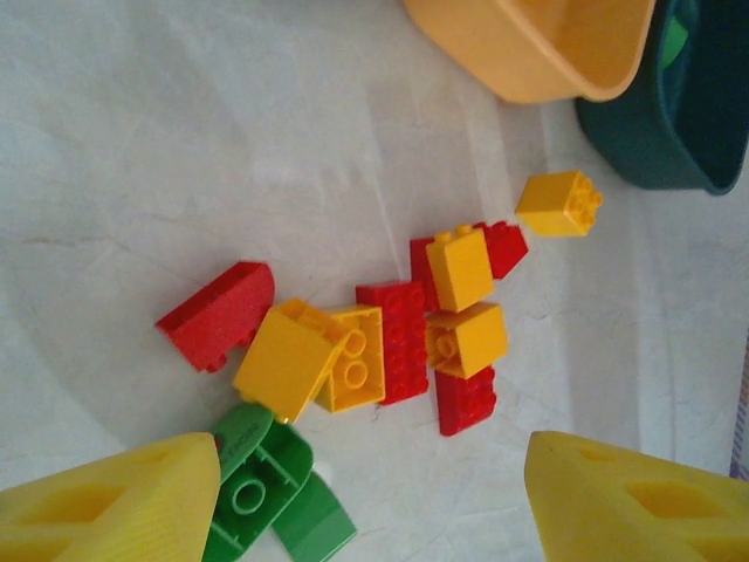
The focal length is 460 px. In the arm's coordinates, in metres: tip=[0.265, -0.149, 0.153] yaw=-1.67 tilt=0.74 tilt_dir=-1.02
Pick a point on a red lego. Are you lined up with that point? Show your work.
Red lego: at (219, 319)
Where the gripper would land if lowered straight down: (210, 367)
Offset right in the image: about 0.003 m
Offset up in the image: about 0.018 m
Image right, in the arm's axes = (cos(yaw), sin(yaw)) = (cos(-1.67), sin(-1.67)) = (-0.099, -0.995)
Image up, in the arm's axes = (-sin(yaw), cos(yaw)) = (0.995, -0.099)
Move = offset right * image right + offset up * image up = 0.003 * (-0.099, -0.995) + 0.018 * (0.995, -0.099) = (0.018, -0.005) m
Target = tip + move = (0.265, -0.149) + (0.018, -0.005) = (0.283, -0.154) m
Distance to move = sqrt(0.018^2 + (-0.005)^2) = 0.019 m
Lined up (within 0.02 m)? 0.019 < 0.02, so yes
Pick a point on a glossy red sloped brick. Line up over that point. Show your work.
Glossy red sloped brick: at (506, 242)
Where the gripper would land if lowered straight down: (210, 367)
Offset right in the image: about 0.172 m
Offset up in the image: about 0.051 m
Image right, in the arm's axes = (cos(yaw), sin(yaw)) = (cos(-1.67), sin(-1.67)) = (-0.099, -0.995)
Image up, in the arm's axes = (-sin(yaw), cos(yaw)) = (0.995, -0.099)
Move = offset right * image right + offset up * image up = 0.172 * (-0.099, -0.995) + 0.051 * (0.995, -0.099) = (0.034, -0.176) m
Target = tip + move = (0.265, -0.149) + (0.034, -0.176) = (0.299, -0.325) m
Distance to move = sqrt(0.034^2 + (-0.176)^2) = 0.179 m
Lined up before moving (within 0.02 m)? 0.179 >= 0.02, so no
